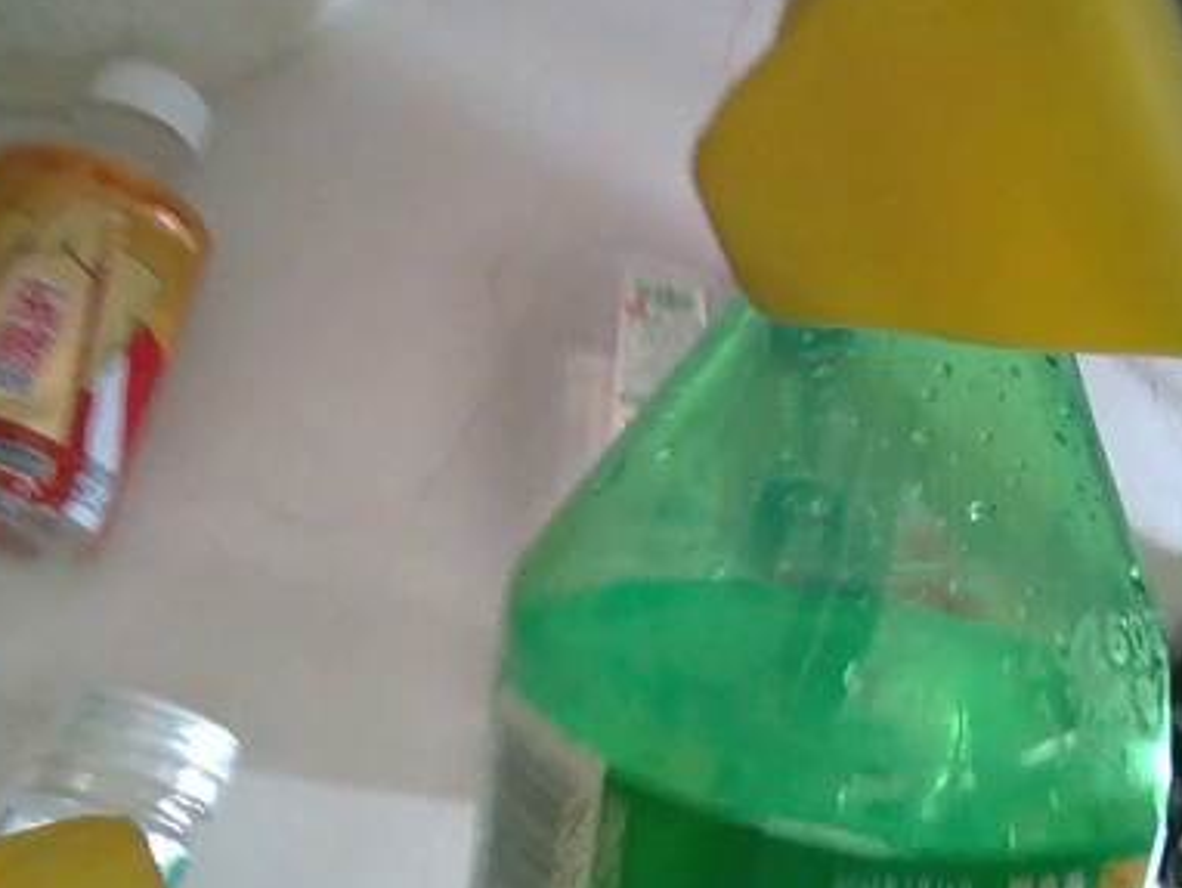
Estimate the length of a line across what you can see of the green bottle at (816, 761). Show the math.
Physical span: about 5.1 cm
Edge pixels: (496, 723), (1163, 804)
Span in pixels = sqrt((1163 - 496)^2 + (804 - 723)^2) = 672 px
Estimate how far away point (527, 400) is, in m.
0.390
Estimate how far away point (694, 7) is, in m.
0.485
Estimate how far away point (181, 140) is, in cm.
32.8
